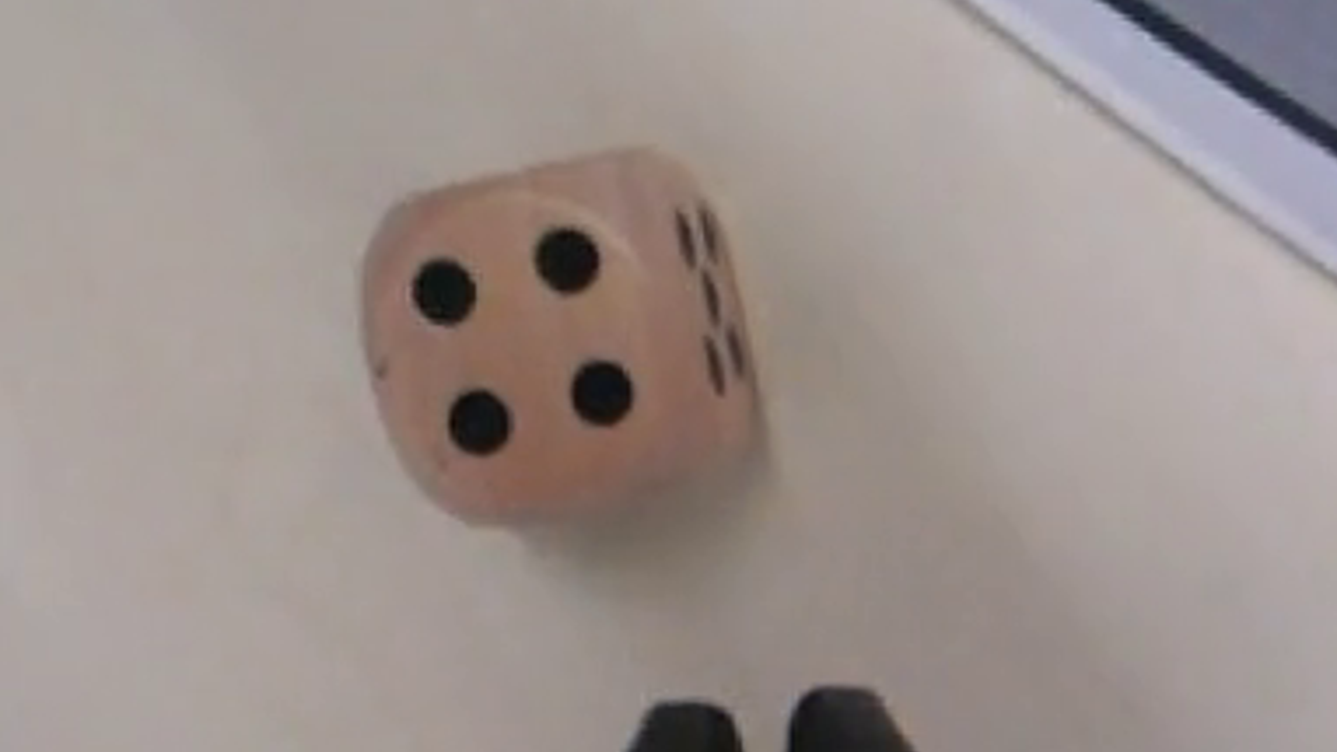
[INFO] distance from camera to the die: 6.1 inches
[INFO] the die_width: 1.4 inches
